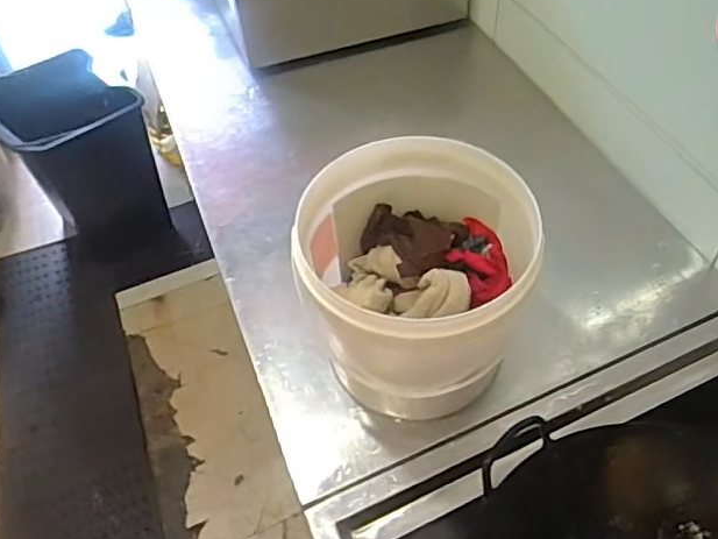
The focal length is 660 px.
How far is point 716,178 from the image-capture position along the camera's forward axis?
0.710 m

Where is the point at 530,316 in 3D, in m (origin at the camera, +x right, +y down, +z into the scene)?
(0.201, 0.054, 0.761)

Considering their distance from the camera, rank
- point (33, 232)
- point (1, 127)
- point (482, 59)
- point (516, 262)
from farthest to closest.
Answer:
point (33, 232)
point (1, 127)
point (482, 59)
point (516, 262)

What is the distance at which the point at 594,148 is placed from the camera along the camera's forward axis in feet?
3.059

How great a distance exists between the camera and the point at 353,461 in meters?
0.712

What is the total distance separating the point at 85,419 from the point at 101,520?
0.241m

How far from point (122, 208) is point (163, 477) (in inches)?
26.79

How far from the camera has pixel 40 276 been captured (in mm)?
1774

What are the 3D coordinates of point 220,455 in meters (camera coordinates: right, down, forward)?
(-0.291, 0.396, 1.507)

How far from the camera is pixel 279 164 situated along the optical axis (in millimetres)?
977

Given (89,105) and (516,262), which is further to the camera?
(89,105)

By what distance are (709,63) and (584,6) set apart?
0.316 m

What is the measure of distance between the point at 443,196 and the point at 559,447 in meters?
0.298

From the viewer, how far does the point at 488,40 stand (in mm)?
1069

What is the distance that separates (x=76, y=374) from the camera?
65.15 inches

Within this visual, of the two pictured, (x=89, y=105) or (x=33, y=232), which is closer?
(x=89, y=105)

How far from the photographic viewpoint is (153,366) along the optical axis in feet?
5.441

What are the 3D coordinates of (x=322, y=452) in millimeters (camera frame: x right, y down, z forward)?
(-35, 190, 724)

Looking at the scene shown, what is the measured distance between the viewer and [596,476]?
0.713m

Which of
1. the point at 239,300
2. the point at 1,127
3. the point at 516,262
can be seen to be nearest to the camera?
the point at 516,262

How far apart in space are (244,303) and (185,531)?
785 millimetres

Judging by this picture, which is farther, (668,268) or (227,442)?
(227,442)

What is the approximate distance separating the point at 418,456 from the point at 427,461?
11 millimetres
